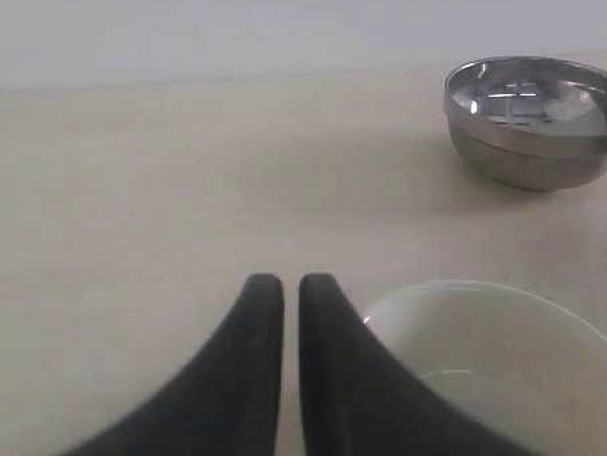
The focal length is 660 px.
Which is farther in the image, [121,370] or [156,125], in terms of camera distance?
[156,125]

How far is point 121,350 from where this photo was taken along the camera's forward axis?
1.224 ft

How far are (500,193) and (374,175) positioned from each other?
0.310ft

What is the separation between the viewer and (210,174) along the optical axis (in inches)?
20.58

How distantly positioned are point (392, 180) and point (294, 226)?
0.310ft

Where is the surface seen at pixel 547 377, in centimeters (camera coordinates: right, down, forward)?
(11.8, 7.1, 33.1)

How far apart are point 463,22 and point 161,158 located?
0.36m

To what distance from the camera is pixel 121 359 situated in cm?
36.7

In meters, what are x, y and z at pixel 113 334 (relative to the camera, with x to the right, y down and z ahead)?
(-0.108, 0.060, 0.383)

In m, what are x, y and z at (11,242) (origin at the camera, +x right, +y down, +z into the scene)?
(-0.200, 0.010, 0.456)

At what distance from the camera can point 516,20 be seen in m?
0.70

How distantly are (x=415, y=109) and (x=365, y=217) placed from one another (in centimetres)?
18.3

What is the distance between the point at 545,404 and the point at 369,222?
173 mm

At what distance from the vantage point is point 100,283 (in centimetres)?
41.9

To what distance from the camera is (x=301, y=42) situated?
675 mm

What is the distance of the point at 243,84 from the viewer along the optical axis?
2.181 feet

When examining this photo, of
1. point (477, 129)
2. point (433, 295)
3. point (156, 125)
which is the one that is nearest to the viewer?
point (433, 295)

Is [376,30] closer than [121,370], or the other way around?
[121,370]

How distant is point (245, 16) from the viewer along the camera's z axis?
0.65 m

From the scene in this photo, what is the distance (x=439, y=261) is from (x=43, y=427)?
0.802ft

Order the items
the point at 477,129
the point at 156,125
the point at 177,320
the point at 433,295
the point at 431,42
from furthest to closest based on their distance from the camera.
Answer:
1. the point at 431,42
2. the point at 156,125
3. the point at 477,129
4. the point at 177,320
5. the point at 433,295

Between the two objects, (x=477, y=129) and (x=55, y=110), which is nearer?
(x=477, y=129)

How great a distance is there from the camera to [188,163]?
0.54 metres
